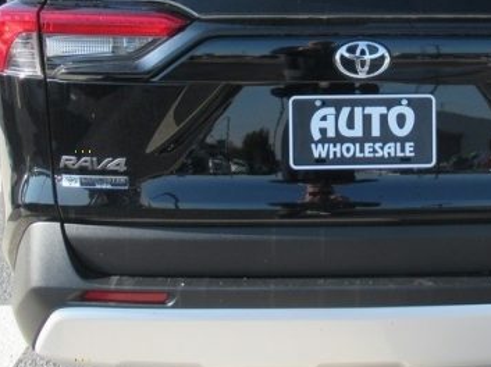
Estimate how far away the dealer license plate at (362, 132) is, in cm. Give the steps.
Opposite edges: (287, 132), (437, 132)
Actual size ≈ 36.4 cm
Size in the image = 437 - 287 = 150 px
Focal length ≈ 800 px
Depth = focal length · actual size / size in the image = 800 · 36.4 / 150 = 194.1 cm
